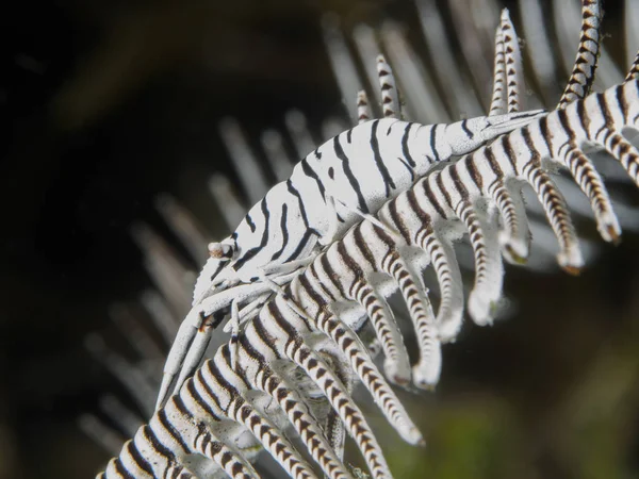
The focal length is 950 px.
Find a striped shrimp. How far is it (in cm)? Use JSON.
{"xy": [321, 209], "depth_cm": 4.6}
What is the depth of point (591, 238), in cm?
4.0
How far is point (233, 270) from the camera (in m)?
0.048
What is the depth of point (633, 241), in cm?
3.9
